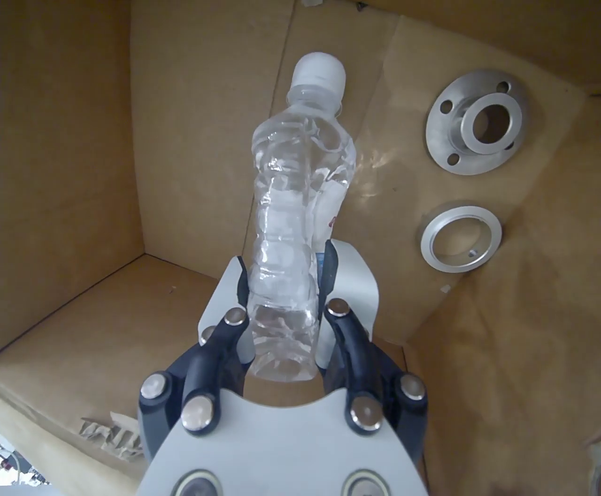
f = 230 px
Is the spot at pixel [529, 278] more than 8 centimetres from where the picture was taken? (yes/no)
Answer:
Yes
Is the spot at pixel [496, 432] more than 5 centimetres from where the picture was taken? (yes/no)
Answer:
Yes
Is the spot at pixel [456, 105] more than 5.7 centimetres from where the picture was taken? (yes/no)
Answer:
Yes
